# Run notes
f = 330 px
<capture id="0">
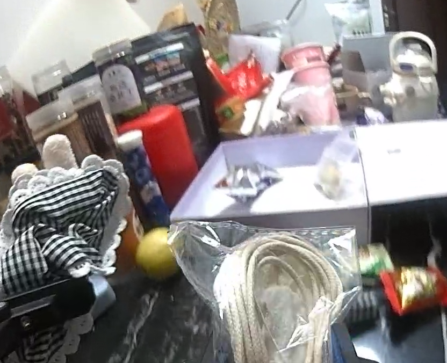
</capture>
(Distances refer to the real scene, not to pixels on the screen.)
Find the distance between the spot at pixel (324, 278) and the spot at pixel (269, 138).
Looks like 43.1 cm.
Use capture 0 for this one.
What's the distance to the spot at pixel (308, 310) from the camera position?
9.9 cm or so.
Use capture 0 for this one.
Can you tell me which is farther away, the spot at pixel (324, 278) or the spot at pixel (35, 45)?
It would be the spot at pixel (35, 45).
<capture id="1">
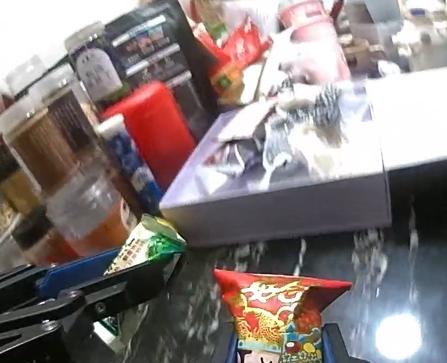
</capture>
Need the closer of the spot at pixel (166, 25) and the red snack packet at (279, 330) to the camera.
Going with the red snack packet at (279, 330).
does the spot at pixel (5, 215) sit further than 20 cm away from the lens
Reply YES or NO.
YES
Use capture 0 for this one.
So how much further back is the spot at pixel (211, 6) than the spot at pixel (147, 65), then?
Depth difference is 20.1 cm.
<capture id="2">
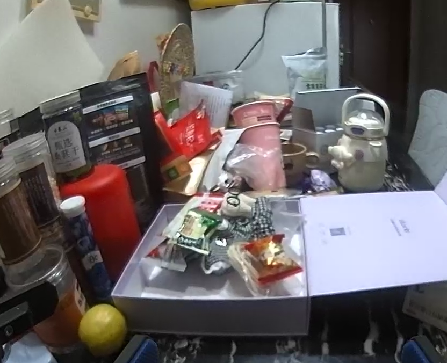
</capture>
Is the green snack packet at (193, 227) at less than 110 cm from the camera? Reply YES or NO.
YES
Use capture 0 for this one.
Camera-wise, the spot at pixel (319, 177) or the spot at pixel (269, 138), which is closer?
Should be the spot at pixel (319, 177).
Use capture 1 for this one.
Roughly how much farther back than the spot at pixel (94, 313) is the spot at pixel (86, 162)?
23.9 cm more distance.
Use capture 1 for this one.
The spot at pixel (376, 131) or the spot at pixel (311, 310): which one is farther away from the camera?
It would be the spot at pixel (376, 131).
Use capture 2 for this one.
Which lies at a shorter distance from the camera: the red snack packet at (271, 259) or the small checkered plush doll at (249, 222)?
The red snack packet.
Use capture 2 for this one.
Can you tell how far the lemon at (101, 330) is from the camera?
Estimated at 31.3 cm.
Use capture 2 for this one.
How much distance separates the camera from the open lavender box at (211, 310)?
It's roughly 32.8 cm from the lens.
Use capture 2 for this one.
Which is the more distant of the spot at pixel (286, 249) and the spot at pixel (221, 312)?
The spot at pixel (286, 249) is more distant.
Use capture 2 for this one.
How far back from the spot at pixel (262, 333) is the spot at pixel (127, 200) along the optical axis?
Close to 12.3 cm.
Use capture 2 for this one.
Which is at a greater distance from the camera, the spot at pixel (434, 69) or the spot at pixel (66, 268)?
The spot at pixel (434, 69), I'd say.
